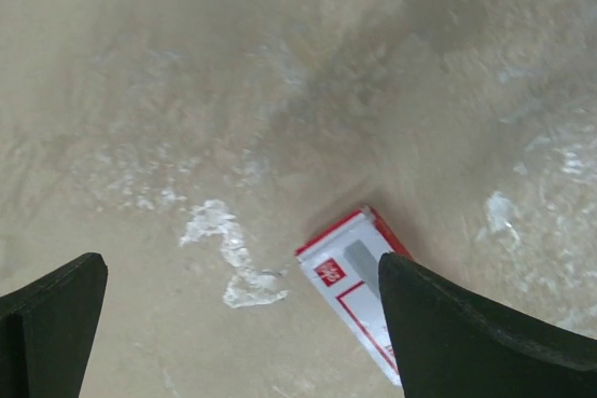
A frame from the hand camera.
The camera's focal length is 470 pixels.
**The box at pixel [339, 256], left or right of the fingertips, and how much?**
Measured left/right from the fingertips, the box at pixel [339, 256] sits 4 centimetres right.

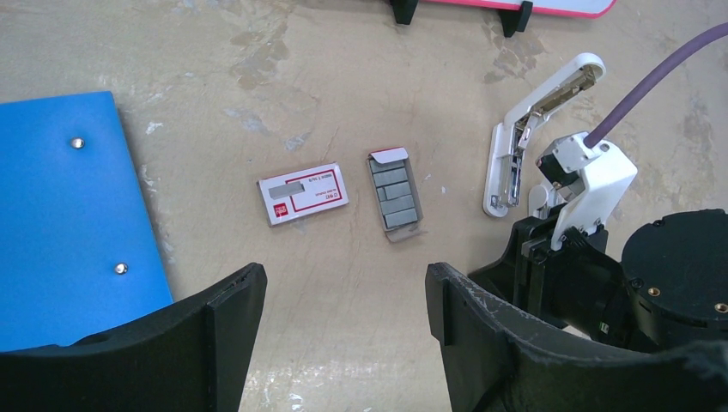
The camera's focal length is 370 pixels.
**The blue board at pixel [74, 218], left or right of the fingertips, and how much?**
Measured left/right from the fingertips, the blue board at pixel [74, 218] sits 18 centimetres left.

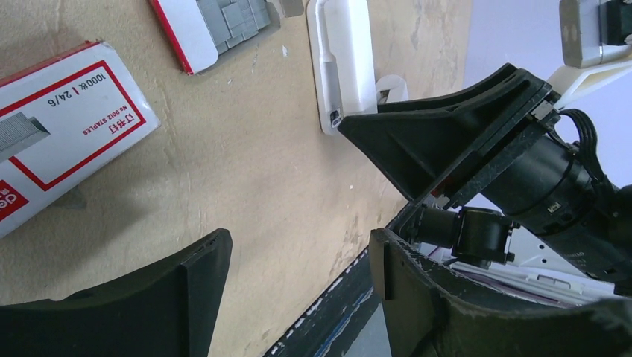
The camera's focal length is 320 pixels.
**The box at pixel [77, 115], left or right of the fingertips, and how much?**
Measured left/right from the fingertips, the box at pixel [77, 115] sits 8 centimetres left.

